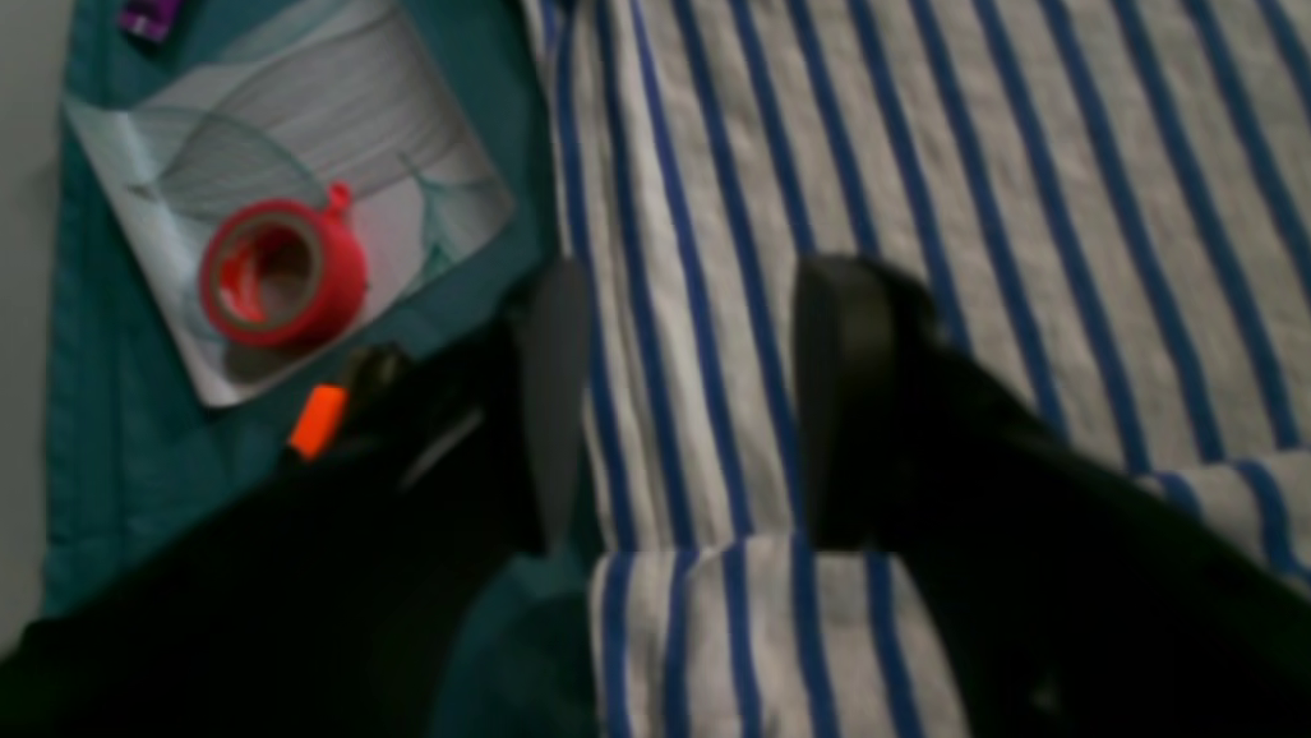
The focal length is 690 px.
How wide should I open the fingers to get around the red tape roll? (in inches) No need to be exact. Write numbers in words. two inches
